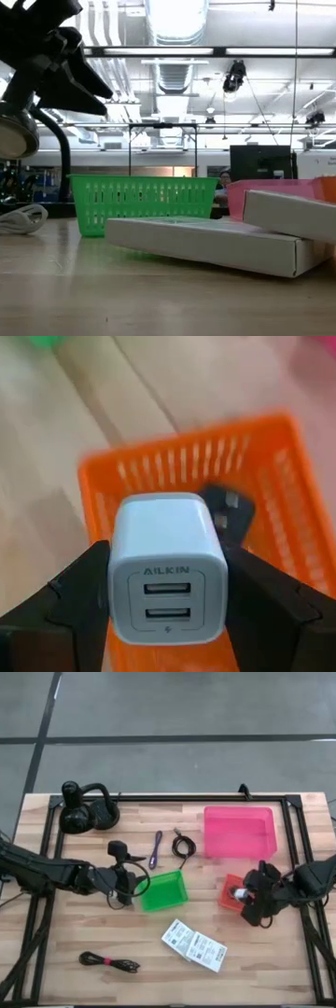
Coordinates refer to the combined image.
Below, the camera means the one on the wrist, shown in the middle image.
Q: Which has more distance from the camera: the orange basket at (296, 514) or the white USB charger block at (169, 567)? Answer in a sentence.
A: Of the two, the white USB charger block at (169, 567) and the orange basket at (296, 514), the farther is the orange basket.
Q: open gripper how much for the white USB charger block at (169, 567)? Answer in a sentence.
A: The real width of the white USB charger block at (169, 567) is roughly 3.1 centimeters.
Q: How long is the white USB charger block at (169, 567), as best you can tell? Answer in a sentence.
A: The longest measurement of the white USB charger block at (169, 567) is around 4.7 centimeters.
